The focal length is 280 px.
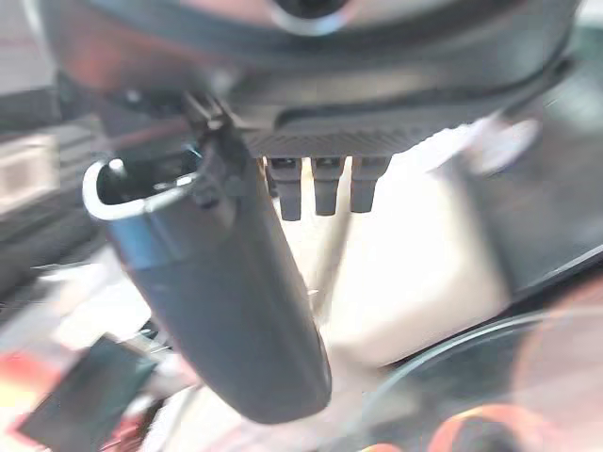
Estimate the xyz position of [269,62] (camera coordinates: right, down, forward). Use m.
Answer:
(-0.005, -0.026, 0.042)

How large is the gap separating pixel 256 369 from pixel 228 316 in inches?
0.75

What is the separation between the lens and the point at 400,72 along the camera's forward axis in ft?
0.147

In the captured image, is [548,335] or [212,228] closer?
[212,228]

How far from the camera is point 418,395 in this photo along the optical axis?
9.99 inches

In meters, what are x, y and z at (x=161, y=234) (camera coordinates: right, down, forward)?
(-0.024, 0.000, 0.048)

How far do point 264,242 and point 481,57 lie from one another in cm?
4.8

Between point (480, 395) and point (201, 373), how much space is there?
0.776 feet

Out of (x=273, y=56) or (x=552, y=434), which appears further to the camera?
(x=552, y=434)

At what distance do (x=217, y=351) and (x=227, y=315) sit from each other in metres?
0.011

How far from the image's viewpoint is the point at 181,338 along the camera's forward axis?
6.2cm

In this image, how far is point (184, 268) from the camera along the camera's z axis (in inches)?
2.01

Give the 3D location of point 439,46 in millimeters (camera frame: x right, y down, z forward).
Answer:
(20, -28, 42)

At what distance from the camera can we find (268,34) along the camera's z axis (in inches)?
1.55

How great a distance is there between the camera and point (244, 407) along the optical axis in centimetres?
7.7

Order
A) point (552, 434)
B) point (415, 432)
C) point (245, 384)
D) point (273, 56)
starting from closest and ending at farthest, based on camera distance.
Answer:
point (273, 56)
point (245, 384)
point (552, 434)
point (415, 432)

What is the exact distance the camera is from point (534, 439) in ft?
0.576

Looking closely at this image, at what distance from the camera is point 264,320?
0.061 m

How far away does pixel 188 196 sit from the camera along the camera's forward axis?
0.047 m

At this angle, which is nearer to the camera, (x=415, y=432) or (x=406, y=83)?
(x=406, y=83)

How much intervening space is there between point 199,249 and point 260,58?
3.2cm

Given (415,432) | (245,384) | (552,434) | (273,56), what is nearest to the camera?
(273,56)
